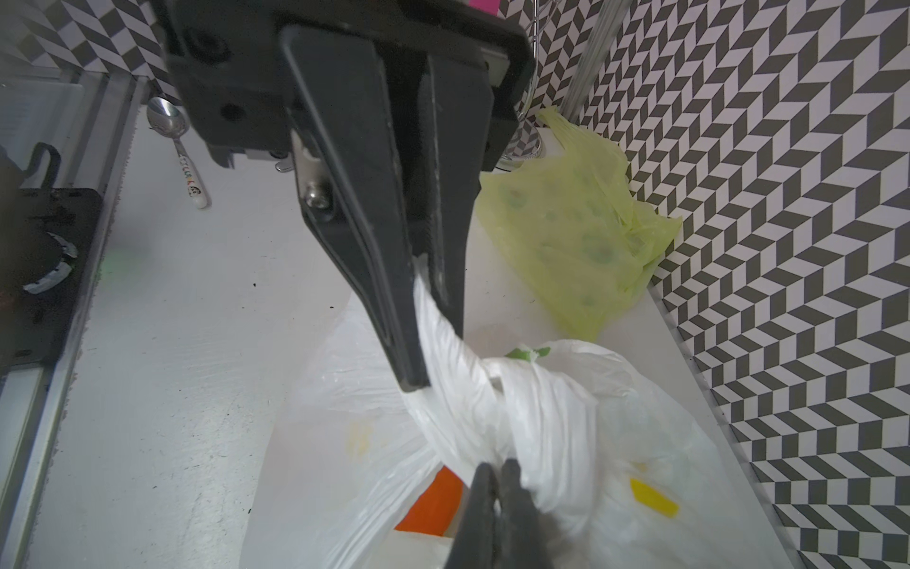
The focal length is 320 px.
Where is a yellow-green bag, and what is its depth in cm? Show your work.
Pixel: (566, 237)
Edges: (519, 167), (641, 291)
Size in pixels = sqrt((641 - 519)^2 + (291 - 167)^2) = 174 px
True size ≈ 29.3 cm
Distance from the camera = focal length * true size / size in pixels = 320 * 29.3 / 174 = 53.9 cm
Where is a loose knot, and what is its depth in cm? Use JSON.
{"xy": [507, 394], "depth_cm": 8.6}
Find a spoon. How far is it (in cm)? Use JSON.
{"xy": [182, 148], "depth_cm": 42.9}
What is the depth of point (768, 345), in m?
0.39
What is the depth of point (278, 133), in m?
0.09
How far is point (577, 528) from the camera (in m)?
0.08
